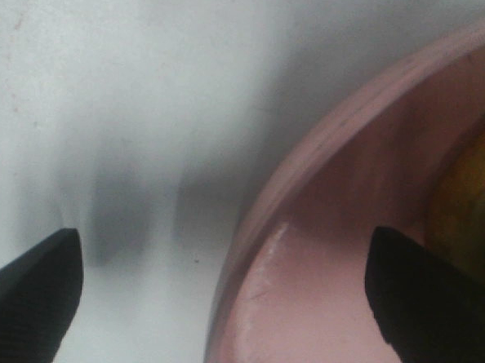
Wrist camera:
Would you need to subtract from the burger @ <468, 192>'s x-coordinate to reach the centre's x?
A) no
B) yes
B)
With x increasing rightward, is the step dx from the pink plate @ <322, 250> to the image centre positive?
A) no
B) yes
A)
